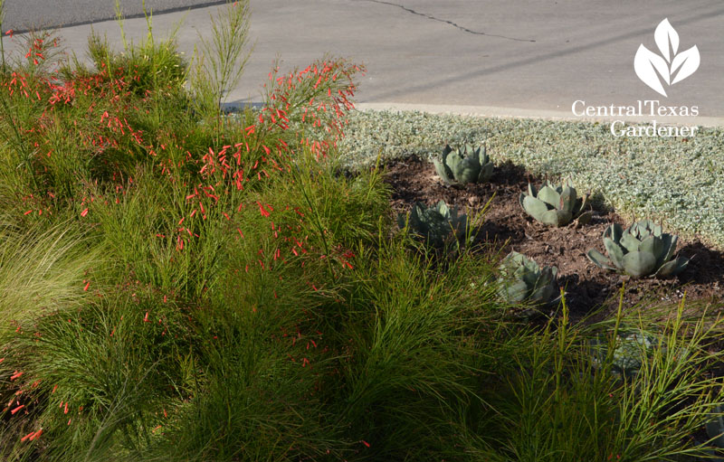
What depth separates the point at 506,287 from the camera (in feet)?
8.64

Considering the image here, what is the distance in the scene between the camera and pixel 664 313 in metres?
2.65

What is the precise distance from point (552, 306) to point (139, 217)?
6.47ft

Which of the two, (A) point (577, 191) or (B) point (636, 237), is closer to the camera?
(B) point (636, 237)

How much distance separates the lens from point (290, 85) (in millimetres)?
3947

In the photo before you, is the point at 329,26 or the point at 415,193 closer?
the point at 415,193

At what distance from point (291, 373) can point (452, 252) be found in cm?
131

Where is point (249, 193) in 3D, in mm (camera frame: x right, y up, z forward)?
(-565, 191, 3264)

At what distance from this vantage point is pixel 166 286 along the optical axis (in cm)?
259

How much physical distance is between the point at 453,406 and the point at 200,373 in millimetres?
948

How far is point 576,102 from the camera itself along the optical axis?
6516 mm

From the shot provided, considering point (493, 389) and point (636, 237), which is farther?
point (636, 237)

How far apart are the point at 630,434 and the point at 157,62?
480 cm

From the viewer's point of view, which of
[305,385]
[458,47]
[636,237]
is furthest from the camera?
[458,47]

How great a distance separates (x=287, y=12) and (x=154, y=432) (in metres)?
10.4

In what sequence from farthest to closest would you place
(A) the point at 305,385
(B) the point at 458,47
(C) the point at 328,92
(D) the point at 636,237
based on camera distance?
(B) the point at 458,47
(C) the point at 328,92
(D) the point at 636,237
(A) the point at 305,385

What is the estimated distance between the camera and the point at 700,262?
3.55 m

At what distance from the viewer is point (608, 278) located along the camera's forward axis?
342 centimetres

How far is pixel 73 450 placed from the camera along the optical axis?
2.11 metres

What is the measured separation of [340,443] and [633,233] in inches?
81.7

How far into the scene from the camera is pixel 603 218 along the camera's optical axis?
4078 mm

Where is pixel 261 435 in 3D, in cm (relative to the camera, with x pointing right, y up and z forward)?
(-31, -63, 201)

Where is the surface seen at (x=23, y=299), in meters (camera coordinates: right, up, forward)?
(-1.36, -0.28, 2.61)
